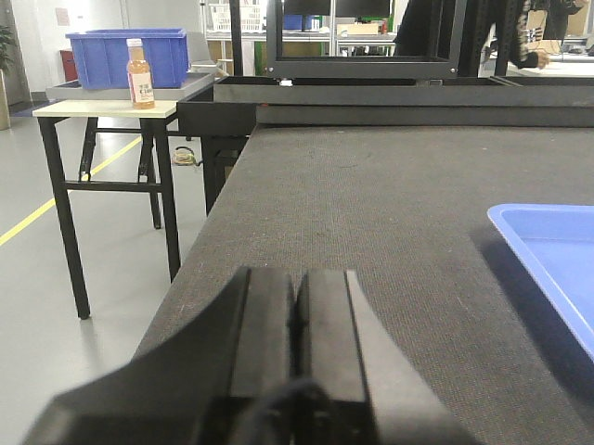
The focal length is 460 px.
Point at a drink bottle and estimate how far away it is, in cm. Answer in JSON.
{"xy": [139, 74], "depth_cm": 115.6}
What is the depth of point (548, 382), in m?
0.30
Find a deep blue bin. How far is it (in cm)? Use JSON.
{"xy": [104, 63], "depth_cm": 128.4}
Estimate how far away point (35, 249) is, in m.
2.17
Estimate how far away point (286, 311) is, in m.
0.09
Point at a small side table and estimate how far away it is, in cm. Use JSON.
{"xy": [101, 109], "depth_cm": 122.5}
